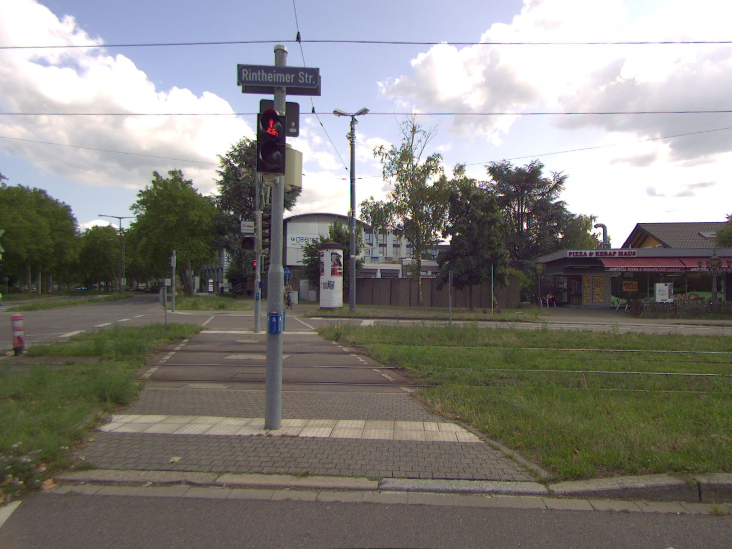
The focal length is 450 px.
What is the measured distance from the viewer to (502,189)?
2250 inches

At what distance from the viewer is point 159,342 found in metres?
11.0

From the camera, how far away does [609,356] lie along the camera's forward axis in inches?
361

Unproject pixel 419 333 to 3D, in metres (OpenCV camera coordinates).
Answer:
(1.45, 1.53, 12.16)

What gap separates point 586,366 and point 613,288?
1188 inches

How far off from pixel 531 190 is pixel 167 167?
1678 inches

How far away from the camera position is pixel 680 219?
39.5 metres

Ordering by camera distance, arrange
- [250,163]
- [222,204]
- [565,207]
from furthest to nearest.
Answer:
[565,207]
[222,204]
[250,163]

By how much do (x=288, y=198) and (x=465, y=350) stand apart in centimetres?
4296

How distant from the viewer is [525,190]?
2241 inches

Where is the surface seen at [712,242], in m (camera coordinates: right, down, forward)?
(24.05, -2.16, 30.25)

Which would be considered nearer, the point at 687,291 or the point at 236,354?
the point at 236,354

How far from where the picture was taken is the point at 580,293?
3212 cm

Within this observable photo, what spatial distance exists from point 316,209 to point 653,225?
3367cm

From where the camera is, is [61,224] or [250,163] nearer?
[250,163]

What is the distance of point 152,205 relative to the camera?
149 ft

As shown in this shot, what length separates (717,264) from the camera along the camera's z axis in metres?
27.1

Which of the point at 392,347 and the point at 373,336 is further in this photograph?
the point at 373,336

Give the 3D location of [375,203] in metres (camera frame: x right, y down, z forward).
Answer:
(0.69, -5.04, 33.56)

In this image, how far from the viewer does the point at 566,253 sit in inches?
1189

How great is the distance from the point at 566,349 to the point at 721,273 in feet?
88.5

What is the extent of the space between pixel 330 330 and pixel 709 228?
37901 mm

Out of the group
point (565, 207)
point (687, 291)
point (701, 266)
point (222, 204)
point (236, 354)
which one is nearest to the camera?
point (236, 354)
